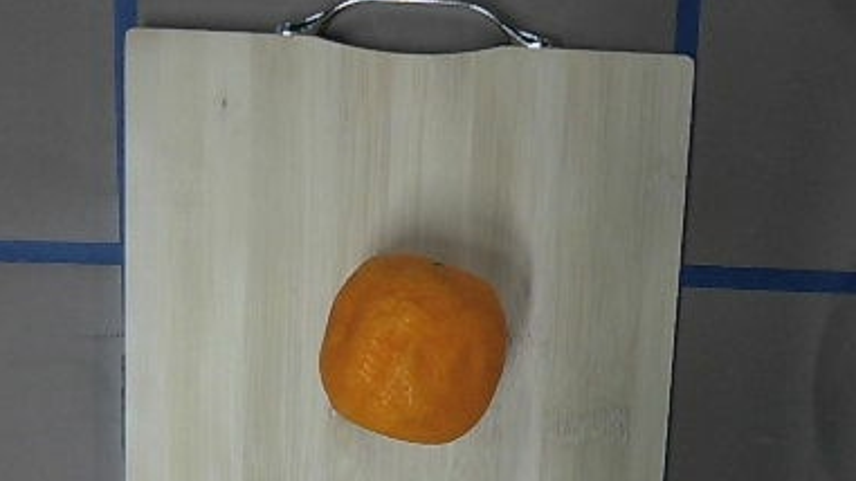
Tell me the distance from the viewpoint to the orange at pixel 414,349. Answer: about 15.3 inches
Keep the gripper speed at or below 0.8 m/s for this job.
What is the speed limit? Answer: 0.8 m/s
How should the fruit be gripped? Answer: Gently, around its sides
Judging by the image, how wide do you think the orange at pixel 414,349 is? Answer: about 2.8 inches
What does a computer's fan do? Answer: Cools its components
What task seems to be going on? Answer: Possibly picking up the fruit
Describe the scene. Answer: A single orange fruit rests on a pale wooden cutting board with a metal handle. The board lies on a grey-brown surface marked with blue strips.
